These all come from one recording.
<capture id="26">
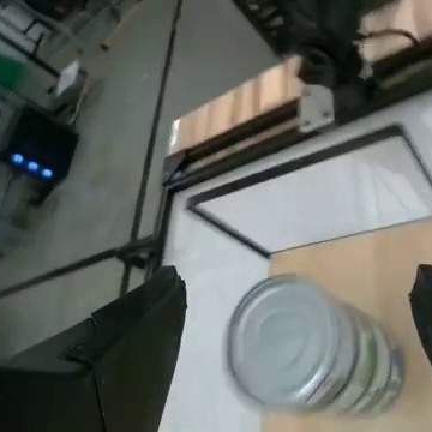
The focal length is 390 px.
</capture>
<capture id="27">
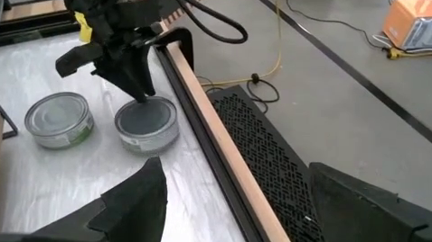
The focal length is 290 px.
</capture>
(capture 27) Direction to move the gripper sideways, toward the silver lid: left.
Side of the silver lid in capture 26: right.
